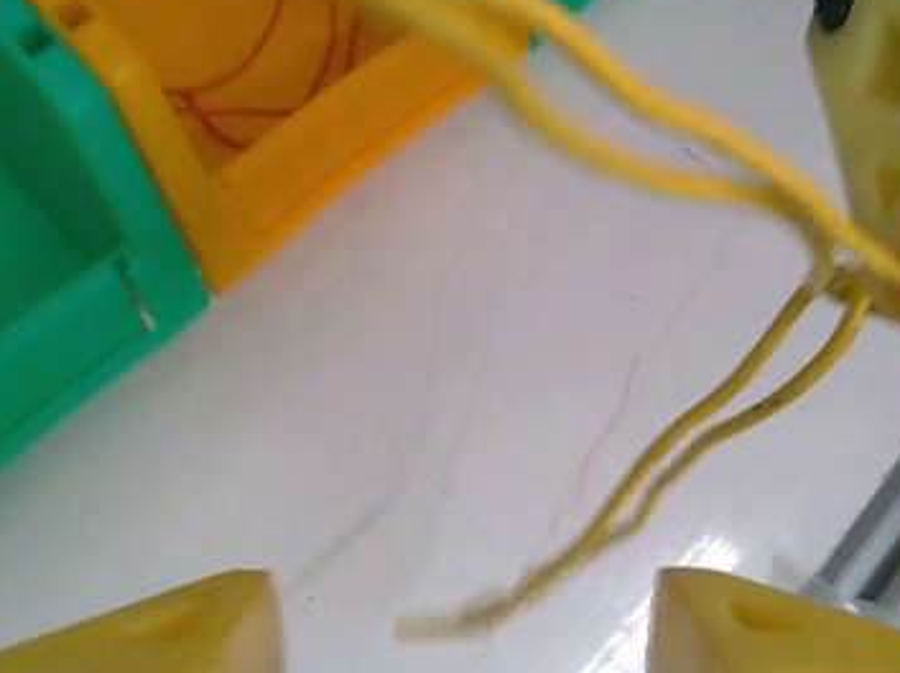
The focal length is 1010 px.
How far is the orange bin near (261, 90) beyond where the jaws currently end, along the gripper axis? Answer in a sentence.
The orange bin near (261, 90) lies ahead of the gripper tips, along the gripper axis, by 21.4cm.
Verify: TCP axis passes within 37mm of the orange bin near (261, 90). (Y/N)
N
